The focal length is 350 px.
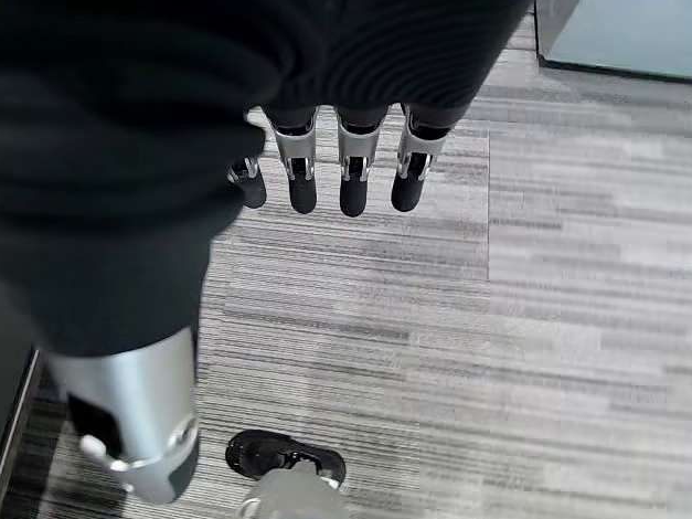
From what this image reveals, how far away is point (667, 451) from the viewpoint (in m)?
0.547

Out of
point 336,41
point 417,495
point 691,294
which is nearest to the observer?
point 336,41

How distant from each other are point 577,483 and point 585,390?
0.141 m

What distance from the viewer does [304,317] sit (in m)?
0.599

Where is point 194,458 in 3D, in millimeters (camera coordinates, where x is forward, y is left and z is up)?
(69, 31, -41)

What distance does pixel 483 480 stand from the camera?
1.740 feet

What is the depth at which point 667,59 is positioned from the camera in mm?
693

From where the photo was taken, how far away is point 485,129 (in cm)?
71.0

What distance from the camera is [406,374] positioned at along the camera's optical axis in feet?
1.884

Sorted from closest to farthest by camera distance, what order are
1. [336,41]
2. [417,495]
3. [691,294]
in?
[336,41], [417,495], [691,294]

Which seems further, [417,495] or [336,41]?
[417,495]

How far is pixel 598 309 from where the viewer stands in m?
0.612

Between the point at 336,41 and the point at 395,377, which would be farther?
the point at 395,377

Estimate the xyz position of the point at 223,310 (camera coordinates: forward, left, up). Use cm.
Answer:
(59.9, 21.7, -9.0)

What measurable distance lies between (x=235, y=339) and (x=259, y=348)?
0.045 m

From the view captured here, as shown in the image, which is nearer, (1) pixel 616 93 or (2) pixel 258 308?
(2) pixel 258 308

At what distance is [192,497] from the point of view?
1.679ft

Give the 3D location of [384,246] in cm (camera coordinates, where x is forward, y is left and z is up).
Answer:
(63.9, -6.9, 2.3)

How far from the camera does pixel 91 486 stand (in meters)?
0.509

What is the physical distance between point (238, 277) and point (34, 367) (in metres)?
0.313

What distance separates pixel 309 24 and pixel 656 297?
786 mm

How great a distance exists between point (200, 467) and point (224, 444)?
1.89 inches

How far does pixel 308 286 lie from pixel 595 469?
1.768 ft
